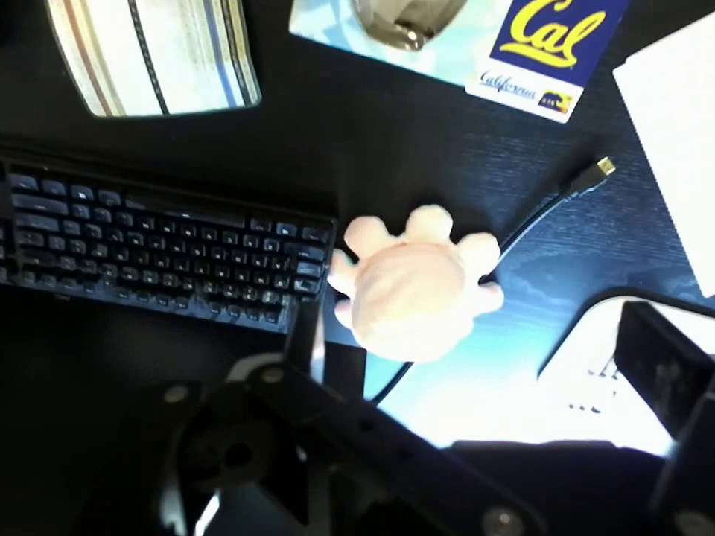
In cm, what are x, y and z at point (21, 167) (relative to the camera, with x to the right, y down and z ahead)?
(-29.2, -8.7, 48.4)

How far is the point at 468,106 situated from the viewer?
457 millimetres

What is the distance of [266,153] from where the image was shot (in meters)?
0.49

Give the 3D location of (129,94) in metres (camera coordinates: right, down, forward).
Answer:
(-0.187, -0.142, 0.454)

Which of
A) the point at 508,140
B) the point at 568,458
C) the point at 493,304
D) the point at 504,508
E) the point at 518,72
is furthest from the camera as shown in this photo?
the point at 493,304

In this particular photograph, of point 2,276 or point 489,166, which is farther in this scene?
point 2,276

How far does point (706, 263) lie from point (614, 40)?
259 millimetres

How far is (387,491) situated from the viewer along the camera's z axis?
79 mm

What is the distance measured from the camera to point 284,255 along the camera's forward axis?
516 millimetres

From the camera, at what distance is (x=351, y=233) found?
1.700 feet

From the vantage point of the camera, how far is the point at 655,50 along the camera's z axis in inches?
16.66

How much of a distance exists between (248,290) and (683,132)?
16.27 inches

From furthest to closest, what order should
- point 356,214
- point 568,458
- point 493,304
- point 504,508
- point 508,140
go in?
point 493,304 > point 356,214 > point 508,140 > point 568,458 > point 504,508

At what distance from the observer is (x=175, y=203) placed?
1.614 ft

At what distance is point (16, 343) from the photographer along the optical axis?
490 mm

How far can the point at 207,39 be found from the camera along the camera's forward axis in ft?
1.39

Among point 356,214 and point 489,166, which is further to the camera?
point 356,214

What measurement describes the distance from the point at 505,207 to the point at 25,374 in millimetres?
444

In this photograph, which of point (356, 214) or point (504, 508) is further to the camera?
point (356, 214)

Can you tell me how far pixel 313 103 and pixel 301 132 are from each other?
0.093ft

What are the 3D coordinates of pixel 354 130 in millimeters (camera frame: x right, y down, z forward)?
(-3, -119, 474)

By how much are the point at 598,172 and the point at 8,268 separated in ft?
1.81

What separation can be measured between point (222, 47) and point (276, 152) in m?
0.10
